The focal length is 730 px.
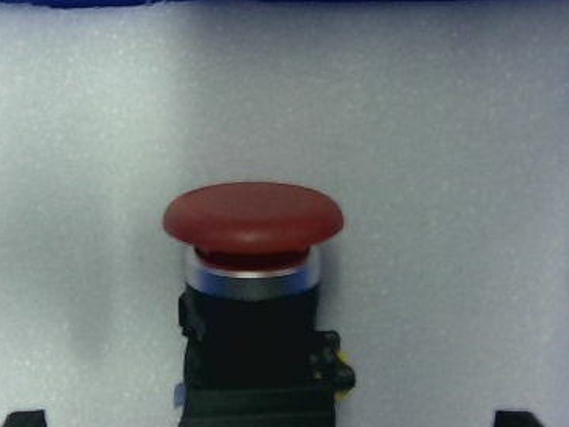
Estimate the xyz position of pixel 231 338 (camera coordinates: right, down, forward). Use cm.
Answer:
(-1.1, 2.6, 15.5)

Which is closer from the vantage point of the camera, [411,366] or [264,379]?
[264,379]

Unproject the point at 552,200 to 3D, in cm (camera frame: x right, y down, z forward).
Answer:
(6.5, -0.3, 18.4)

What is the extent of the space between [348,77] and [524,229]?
0.189ft

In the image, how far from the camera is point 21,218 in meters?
0.175

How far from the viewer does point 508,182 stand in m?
0.183

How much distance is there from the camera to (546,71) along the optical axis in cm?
17.8

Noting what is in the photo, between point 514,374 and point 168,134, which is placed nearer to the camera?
point 168,134

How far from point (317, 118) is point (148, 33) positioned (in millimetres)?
45

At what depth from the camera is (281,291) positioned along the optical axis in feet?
0.495

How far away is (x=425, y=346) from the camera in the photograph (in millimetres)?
191

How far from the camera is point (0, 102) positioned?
16.8cm

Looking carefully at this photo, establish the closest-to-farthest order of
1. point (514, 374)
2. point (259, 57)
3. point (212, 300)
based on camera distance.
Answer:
point (212, 300)
point (259, 57)
point (514, 374)

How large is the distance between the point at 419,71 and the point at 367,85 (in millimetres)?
13

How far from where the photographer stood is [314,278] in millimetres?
156

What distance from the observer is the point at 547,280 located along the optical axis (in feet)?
0.619

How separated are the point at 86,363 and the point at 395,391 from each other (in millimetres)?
79

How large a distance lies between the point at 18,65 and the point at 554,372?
0.154 m

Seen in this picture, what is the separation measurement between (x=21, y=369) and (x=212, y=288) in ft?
0.218

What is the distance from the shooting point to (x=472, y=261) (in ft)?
0.613

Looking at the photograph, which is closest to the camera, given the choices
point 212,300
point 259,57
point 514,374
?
point 212,300

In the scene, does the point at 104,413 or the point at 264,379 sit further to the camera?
the point at 104,413

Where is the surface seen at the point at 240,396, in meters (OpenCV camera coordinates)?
(-0.009, 0.038, 0.156)
